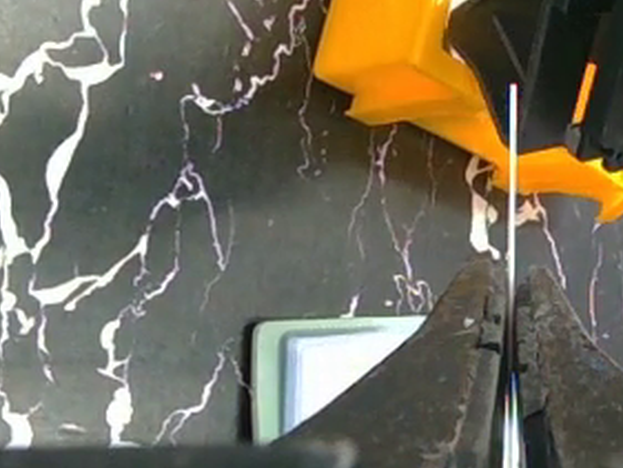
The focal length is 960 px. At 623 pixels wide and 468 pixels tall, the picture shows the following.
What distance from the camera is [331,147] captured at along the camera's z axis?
1.323ft

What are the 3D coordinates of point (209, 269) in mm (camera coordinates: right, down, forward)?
(-35, 13, 374)

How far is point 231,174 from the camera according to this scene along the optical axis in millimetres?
378

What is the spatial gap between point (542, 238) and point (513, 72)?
0.18 metres

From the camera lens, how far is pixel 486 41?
0.32 m

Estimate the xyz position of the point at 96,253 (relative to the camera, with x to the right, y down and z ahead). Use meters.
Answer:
(-0.070, 0.006, 0.350)

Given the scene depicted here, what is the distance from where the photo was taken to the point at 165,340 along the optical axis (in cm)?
36.5

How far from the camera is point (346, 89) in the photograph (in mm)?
397

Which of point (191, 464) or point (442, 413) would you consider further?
point (442, 413)

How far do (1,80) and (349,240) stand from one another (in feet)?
0.48

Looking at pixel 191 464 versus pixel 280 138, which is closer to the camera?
pixel 191 464

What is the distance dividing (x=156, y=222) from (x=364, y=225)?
0.09m

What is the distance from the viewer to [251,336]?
0.38 m

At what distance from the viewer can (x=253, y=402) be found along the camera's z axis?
1.246 ft

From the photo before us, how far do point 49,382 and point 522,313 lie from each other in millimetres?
254

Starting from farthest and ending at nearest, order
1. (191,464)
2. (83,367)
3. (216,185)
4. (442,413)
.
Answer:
(216,185) > (83,367) > (442,413) > (191,464)

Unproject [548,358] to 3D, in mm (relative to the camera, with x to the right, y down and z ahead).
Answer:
(25, 13, 99)

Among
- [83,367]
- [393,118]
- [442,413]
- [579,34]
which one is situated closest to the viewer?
[442,413]

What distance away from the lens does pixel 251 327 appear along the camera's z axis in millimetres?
384

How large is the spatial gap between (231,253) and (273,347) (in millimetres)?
40

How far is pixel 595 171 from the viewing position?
396mm

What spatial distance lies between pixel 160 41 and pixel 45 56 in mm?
41

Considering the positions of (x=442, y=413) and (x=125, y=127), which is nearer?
(x=442, y=413)
